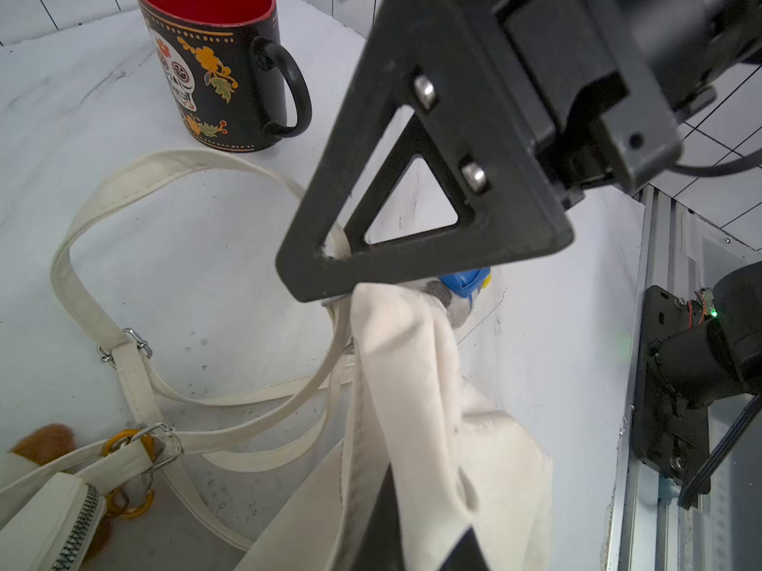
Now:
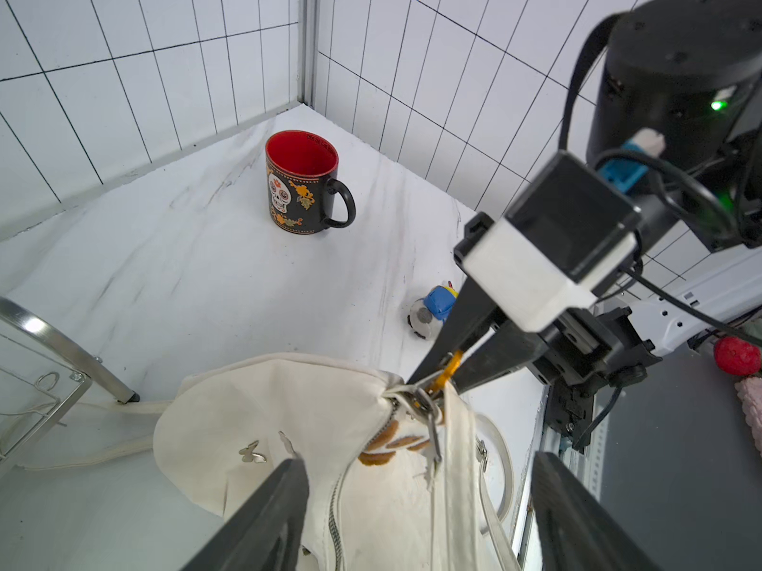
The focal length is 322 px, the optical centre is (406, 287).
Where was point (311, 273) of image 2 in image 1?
[246, 212]
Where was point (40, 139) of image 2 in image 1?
out of view
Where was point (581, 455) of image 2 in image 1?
[695, 510]
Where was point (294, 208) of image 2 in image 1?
[207, 101]
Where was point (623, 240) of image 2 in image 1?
moved
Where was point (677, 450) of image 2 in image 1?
out of view
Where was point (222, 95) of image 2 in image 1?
out of view
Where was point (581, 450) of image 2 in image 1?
[695, 502]
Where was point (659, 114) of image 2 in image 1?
moved
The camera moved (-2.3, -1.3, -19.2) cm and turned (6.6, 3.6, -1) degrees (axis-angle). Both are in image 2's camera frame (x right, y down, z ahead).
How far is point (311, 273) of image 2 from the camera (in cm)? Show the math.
Match in image 1: (246, 212)
Lens distortion: small
With the camera's turn undone = (246, 212) rotated by (-6.6, -3.6, 1) degrees = (225, 245)
Shift in x = 225 - 311 = -86 px
Pixels from centre = 225 - 406 = -181 px
Depth = (focal length * move right - pixels from centre * move ahead) / shift = (322 * (-2.3) - (-181) * (-19.2)) / (-86) = (-740.6 - 3475.2) / (-86) = -4215.8 / (-86) = 49.0 cm
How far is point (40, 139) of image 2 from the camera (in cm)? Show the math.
Match in image 1: out of view, so can't triangulate
Estimated depth: about 39.4 cm
